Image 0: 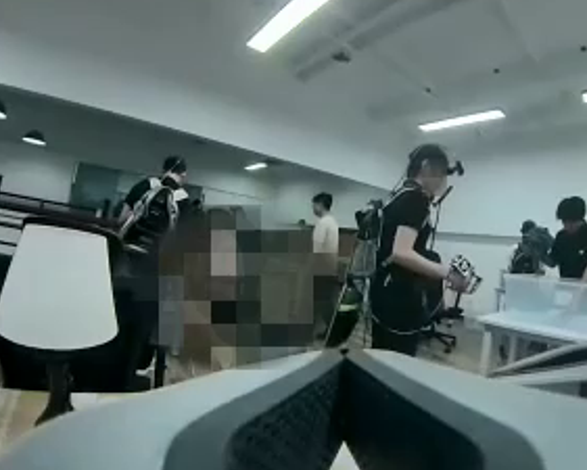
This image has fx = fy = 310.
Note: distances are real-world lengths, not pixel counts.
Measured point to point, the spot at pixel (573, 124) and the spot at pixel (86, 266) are 5.07 m apart.
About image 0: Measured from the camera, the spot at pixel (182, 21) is 3.28 m away.
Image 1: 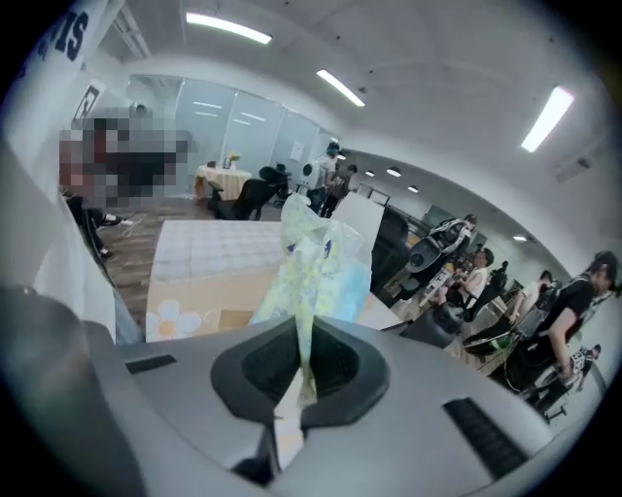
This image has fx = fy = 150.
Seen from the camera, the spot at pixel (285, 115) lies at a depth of 2.72 m.
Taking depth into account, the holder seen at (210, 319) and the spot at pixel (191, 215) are 2.63 m apart.
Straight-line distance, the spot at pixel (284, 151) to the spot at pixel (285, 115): 0.86 m.
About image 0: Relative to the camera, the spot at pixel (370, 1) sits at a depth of 2.62 m.
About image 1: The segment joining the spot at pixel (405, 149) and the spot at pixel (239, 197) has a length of 3.72 m.
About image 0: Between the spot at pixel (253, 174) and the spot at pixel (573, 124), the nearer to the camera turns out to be the spot at pixel (573, 124).
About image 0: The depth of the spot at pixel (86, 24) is 2.79 m.
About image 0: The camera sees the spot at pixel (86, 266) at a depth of 0.52 m.
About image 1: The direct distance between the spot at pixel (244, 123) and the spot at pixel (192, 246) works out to 3.29 m.
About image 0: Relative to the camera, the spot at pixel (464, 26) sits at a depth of 2.52 m.
